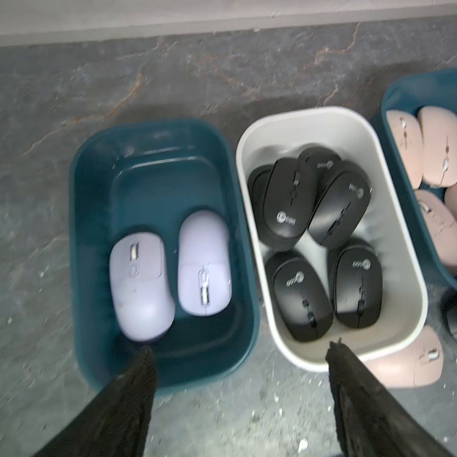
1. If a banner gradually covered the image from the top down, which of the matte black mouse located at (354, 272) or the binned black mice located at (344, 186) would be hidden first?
the binned black mice
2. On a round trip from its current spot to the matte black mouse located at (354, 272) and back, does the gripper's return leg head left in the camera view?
yes
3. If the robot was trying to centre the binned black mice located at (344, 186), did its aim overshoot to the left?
yes
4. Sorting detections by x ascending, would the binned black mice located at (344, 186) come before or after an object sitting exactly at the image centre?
after
